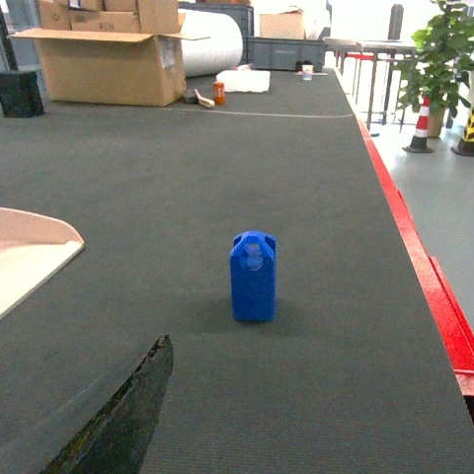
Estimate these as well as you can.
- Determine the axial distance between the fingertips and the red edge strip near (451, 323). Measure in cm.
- 25.7 centimeters along the approach axis.
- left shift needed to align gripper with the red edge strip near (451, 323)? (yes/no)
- No
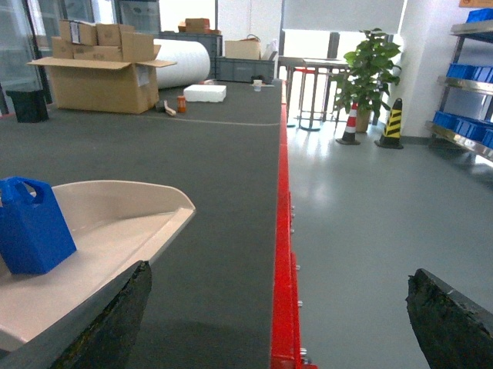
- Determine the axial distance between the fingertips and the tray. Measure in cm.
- 23.2 centimeters along the approach axis.
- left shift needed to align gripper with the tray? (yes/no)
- Yes
